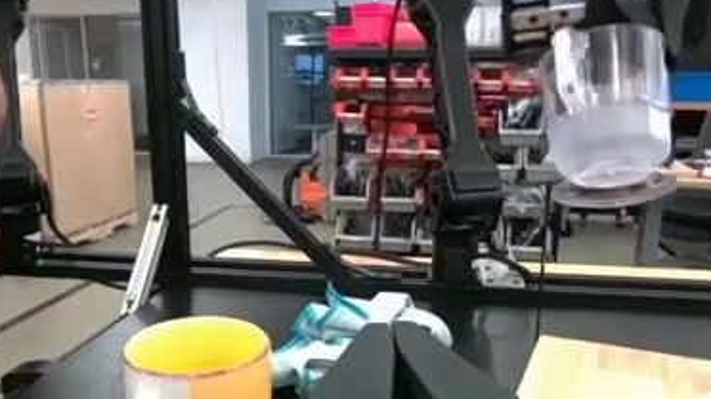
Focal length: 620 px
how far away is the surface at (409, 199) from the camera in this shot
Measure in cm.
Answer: 224.9
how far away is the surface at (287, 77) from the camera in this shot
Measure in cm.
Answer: 507.9
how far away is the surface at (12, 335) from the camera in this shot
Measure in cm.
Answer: 248.2
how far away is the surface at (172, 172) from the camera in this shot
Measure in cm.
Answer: 74.5
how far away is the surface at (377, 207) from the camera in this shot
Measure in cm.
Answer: 225.9
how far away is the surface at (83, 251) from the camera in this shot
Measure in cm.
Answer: 83.5
